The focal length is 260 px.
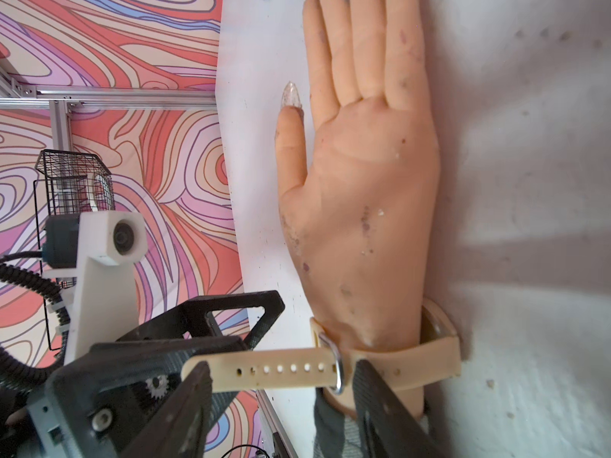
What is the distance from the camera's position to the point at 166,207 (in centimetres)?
65.0

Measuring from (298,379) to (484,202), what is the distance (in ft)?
0.305

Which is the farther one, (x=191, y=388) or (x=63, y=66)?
(x=63, y=66)

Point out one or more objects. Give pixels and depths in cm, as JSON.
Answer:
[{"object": "buckle", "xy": [340, 380], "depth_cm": 10.2}, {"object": "watch", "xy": [411, 363], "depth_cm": 10.1}]

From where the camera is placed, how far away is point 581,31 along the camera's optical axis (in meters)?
0.070

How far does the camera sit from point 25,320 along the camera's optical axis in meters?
0.518

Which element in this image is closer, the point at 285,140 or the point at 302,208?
the point at 302,208

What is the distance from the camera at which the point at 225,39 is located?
463 mm

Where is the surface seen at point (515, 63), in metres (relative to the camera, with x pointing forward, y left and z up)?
(0.082, -0.062, 0.046)

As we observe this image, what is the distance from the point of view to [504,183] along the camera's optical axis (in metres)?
0.089

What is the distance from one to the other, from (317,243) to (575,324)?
0.085 m

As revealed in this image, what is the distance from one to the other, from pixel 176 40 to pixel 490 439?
2.314 feet

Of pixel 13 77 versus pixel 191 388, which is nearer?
pixel 191 388

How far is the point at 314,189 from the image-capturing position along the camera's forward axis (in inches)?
4.96

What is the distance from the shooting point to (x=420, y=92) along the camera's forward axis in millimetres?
96

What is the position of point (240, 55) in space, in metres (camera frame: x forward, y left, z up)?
(0.382, 0.100, 0.245)

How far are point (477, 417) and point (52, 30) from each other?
77.0 centimetres

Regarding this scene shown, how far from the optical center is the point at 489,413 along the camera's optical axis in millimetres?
107
